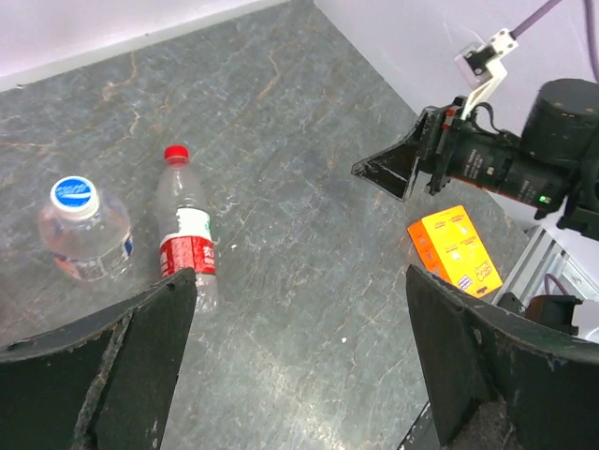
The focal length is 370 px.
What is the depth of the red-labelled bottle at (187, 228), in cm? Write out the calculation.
Physical size ≈ 5.9 cm
Edges: (159, 232), (209, 226)
Size in the image = √((209 − 159)² + (232 − 226)²) = 50 px
Depth = focal length × physical size ÷ size in the image = 370 × 5.9 ÷ 50 = 43.7 cm
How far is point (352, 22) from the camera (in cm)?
78.5
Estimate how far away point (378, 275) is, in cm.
58.2
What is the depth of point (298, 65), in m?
0.700
